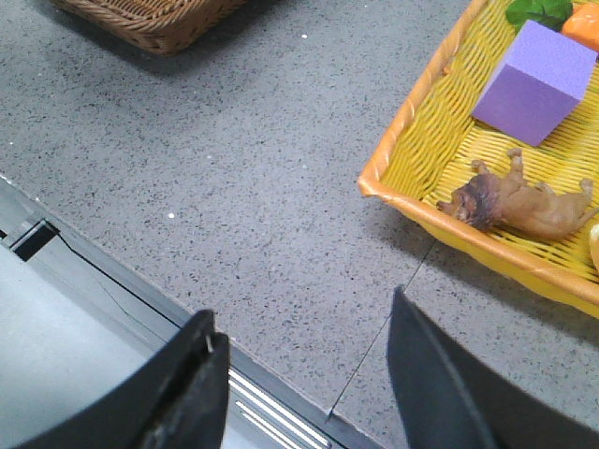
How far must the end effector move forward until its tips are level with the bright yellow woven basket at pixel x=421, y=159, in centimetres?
Around 23.1 centimetres.
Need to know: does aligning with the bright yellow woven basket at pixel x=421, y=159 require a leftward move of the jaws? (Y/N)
N.
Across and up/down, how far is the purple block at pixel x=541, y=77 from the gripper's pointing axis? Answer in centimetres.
Right by 17.2 centimetres, up by 4.5 centimetres.
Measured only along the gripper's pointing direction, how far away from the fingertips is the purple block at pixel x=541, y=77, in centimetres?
Around 25.2 centimetres.
